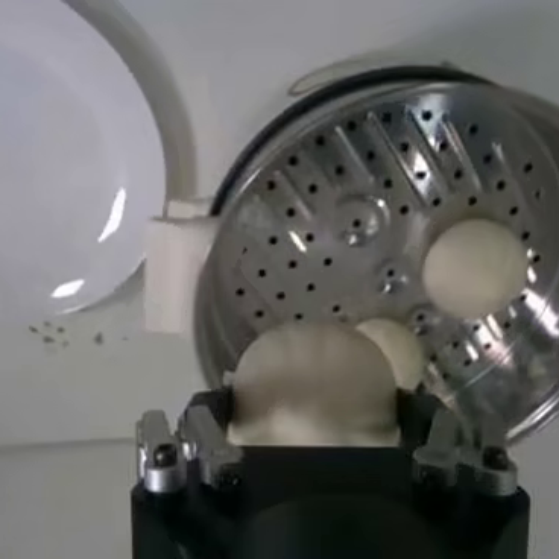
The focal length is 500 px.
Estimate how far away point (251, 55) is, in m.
0.45
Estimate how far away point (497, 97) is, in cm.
27.2
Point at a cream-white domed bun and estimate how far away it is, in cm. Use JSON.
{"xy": [474, 266], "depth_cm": 35.6}
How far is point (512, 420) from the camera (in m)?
0.39
